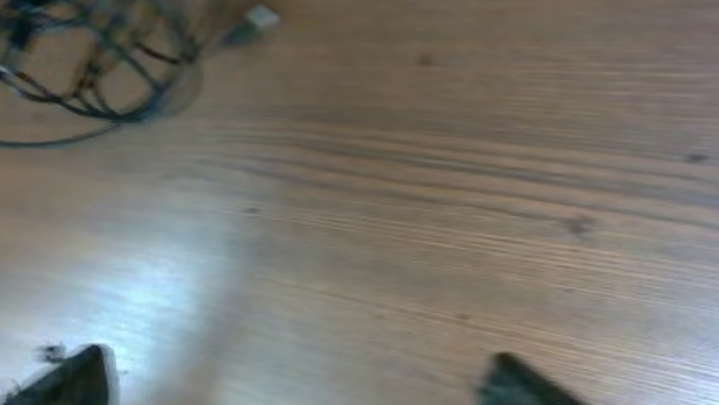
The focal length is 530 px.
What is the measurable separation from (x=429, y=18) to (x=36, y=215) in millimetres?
364

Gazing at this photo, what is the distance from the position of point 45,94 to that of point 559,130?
1.221 ft

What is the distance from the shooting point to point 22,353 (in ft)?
1.581

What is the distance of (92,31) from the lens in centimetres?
36.3

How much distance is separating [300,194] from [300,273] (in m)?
0.052

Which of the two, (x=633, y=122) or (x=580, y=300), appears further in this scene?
(x=580, y=300)

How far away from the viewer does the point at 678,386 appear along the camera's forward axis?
10.99 inches

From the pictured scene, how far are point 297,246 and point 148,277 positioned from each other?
0.138m

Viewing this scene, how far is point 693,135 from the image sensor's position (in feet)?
0.824

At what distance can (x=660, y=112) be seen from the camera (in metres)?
0.253

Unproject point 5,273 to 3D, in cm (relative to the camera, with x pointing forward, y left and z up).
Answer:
(46.4, 33.0, -6.7)

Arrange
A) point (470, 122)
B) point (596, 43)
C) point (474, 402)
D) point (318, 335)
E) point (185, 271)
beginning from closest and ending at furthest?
point (596, 43) < point (470, 122) < point (474, 402) < point (318, 335) < point (185, 271)

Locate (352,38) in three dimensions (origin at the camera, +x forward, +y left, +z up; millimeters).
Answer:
(296, 4, 92)

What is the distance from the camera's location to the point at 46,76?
0.390 metres

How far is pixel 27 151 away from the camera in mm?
417

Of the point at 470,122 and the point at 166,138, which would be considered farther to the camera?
the point at 166,138

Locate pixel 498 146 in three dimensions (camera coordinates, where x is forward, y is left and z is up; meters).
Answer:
(0.282, -0.071, 0.029)

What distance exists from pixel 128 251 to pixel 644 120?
34.9cm

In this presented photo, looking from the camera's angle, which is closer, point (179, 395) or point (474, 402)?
point (474, 402)

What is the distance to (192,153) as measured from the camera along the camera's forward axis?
1.163 ft

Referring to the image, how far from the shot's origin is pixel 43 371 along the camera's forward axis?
47.5cm

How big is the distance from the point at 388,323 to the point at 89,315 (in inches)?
10.55

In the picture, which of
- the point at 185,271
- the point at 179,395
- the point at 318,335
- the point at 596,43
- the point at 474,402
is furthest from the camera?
the point at 179,395
